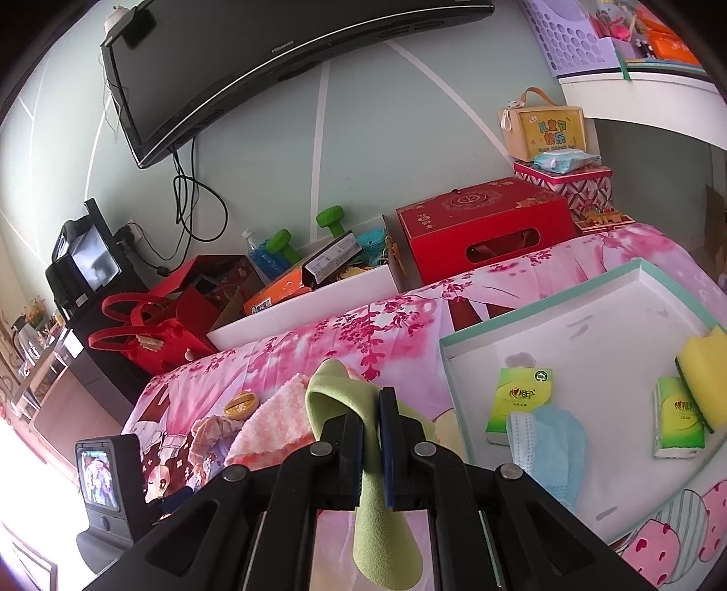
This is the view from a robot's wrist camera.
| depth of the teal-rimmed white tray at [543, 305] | 0.252 m. |
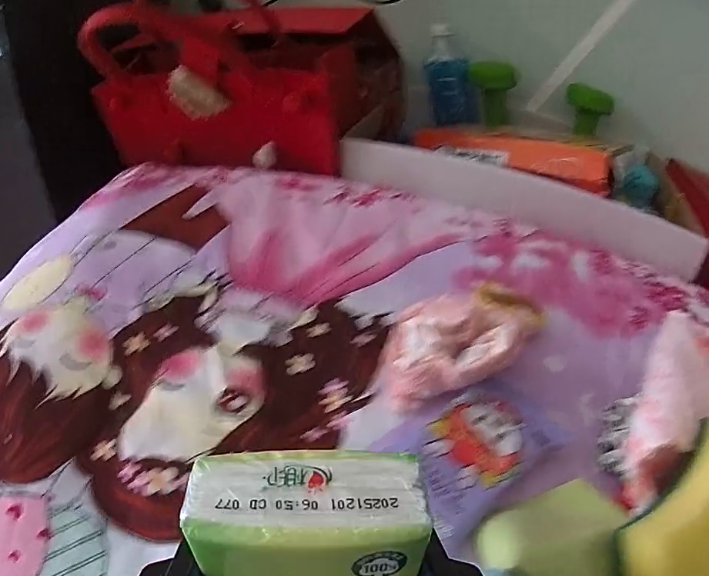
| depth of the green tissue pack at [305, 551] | 0.079 m. |
